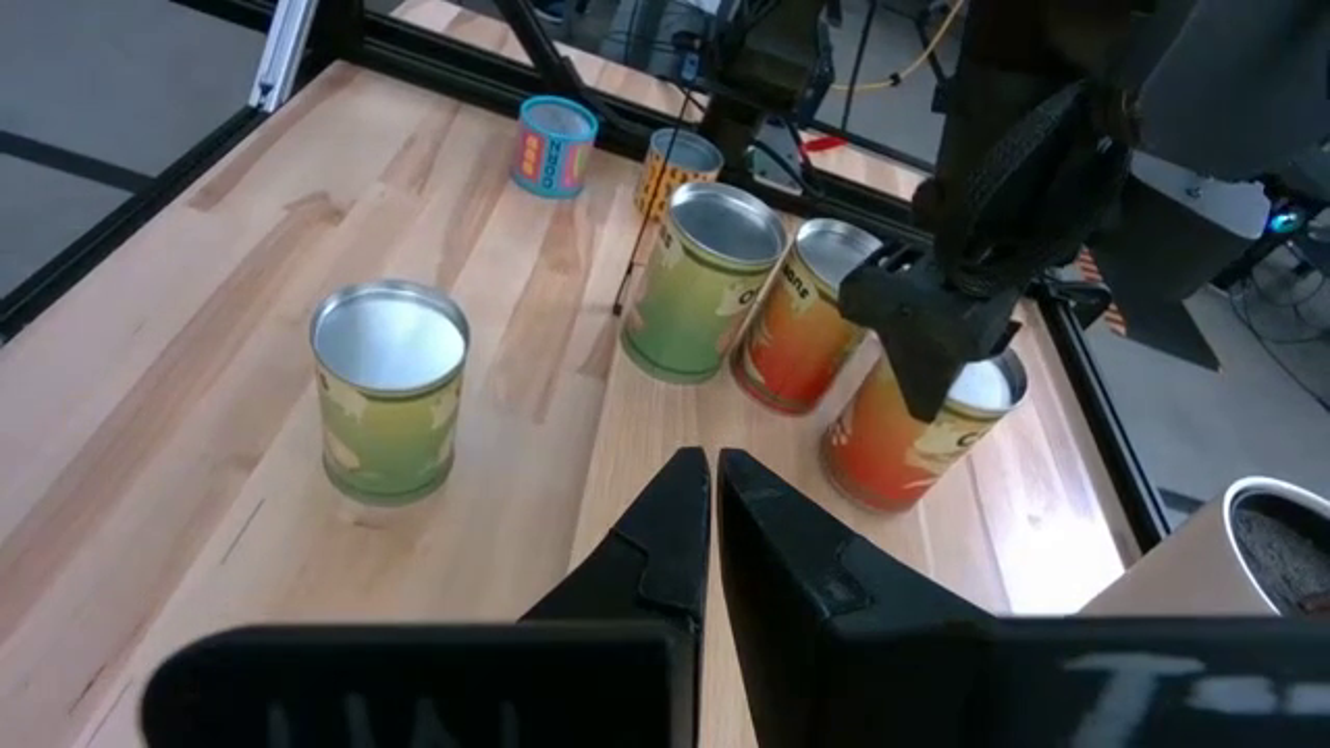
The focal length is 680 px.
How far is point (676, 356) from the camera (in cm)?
39.1
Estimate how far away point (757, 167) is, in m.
0.651
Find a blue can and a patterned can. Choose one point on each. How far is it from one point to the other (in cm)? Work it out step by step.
Blue can: at (555, 123), depth ≈ 54.2 cm
Patterned can: at (389, 333), depth ≈ 30.2 cm
Gap in the image plane ≈ 18.5 cm
Depth gap = 54.2 − 30.2 = 24.0 cm
Distance = √(gap in the image plane² + depth gap²) = √(18.5² + 24.0²) = 30.3 cm
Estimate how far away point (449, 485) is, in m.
0.366
